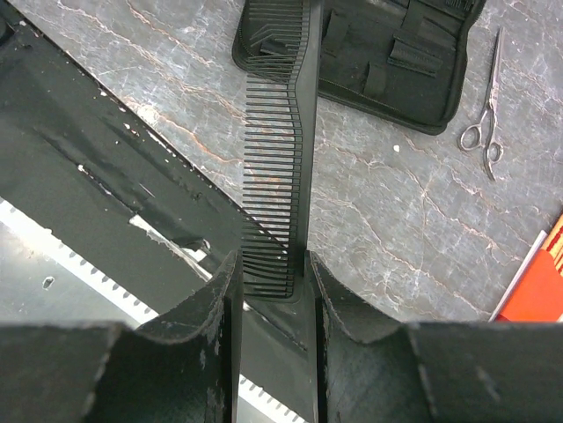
Tell me the distance from the viewpoint to the point at (477, 66). (Unit: centimeters)
I'd estimate 37.2 cm.
Which is closest to the camera between the point at (298, 226) and the point at (332, 148)?
The point at (298, 226), it seems.
Report the depth value at the point at (412, 145). (Unit: centimeters)
Roughly 35.5 cm from the viewpoint.
Depth to the point at (508, 38), please. (Unit: centimeters)
Estimated at 38.2 cm.
Check: the point at (497, 22) nearer than 60 cm to camera? Yes or no?
Yes
